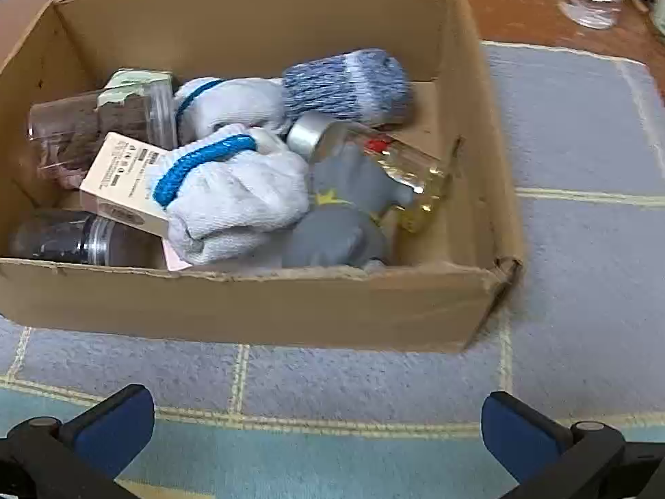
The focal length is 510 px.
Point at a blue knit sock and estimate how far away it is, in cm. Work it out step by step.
Position in the image: (347, 82)
Opposite edges: (283, 99), (411, 83)
Span in pixels = sqrt((411 - 283)^2 + (99 - 83)^2) = 129 px
Real span ≈ 8.1 cm
Depth = focal length * real span / span in pixels = 510 * 8.1 / 129 = 32.0 cm
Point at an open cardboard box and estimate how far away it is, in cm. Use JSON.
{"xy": [227, 296], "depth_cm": 19.9}
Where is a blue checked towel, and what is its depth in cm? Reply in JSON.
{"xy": [597, 244], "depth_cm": 29.0}
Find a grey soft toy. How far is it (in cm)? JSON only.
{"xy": [343, 215], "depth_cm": 21.1}
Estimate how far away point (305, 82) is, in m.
0.300
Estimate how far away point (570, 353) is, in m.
0.261
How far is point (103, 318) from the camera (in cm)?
25.0
